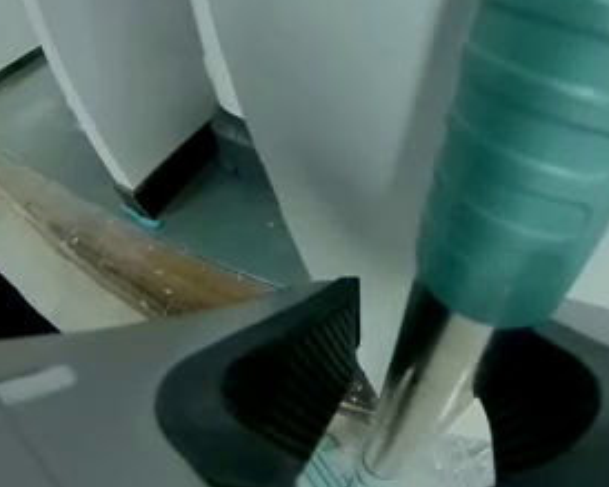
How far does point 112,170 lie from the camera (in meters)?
0.899

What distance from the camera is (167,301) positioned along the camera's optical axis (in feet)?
2.788

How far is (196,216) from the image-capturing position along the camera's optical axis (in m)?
0.973

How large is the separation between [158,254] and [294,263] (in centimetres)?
37.6

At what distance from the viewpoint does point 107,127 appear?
30.84 inches

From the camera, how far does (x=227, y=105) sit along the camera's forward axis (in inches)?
30.42

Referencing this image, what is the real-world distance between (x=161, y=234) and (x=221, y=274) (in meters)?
0.245

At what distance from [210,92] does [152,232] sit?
422mm

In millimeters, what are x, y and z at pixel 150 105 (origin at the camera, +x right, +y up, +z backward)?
(-414, 319, -831)

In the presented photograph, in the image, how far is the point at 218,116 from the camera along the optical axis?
2.773ft

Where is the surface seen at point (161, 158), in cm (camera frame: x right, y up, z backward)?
(-39.7, 20.5, -92.3)

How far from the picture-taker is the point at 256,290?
80.5 centimetres

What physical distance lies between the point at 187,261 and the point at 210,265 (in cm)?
6.9

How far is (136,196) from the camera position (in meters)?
0.923

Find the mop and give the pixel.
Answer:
(594, 5)
